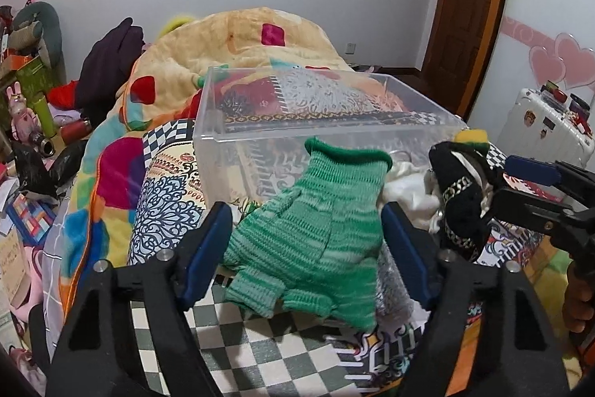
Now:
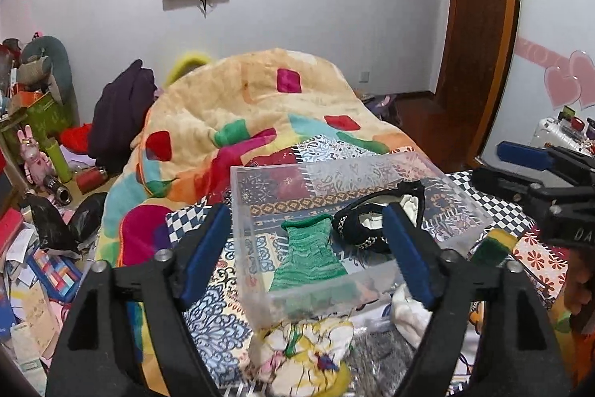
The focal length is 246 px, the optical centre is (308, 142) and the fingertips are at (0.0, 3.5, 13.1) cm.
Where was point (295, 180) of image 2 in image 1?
[270, 103]
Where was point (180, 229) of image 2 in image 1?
[154, 143]
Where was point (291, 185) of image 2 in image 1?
[266, 105]
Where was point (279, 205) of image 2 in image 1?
[252, 117]
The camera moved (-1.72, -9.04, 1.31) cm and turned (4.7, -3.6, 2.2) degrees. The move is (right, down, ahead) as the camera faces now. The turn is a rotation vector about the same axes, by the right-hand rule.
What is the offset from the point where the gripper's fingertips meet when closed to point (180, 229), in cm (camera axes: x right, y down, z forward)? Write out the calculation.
Match in image 1: (154, 143)
Lens distortion: too large to triangulate
Depth ≈ 30.2 cm
Right of the camera ≈ -18.2 cm
Down from the camera ≈ 12.5 cm
Offset = (right, down, depth) - fingertips = (-18.2, 12.5, 30.2) - (0.0, 3.5, 13.1) = (-18.2, 9.0, 17.1) cm
Between the fingers? no
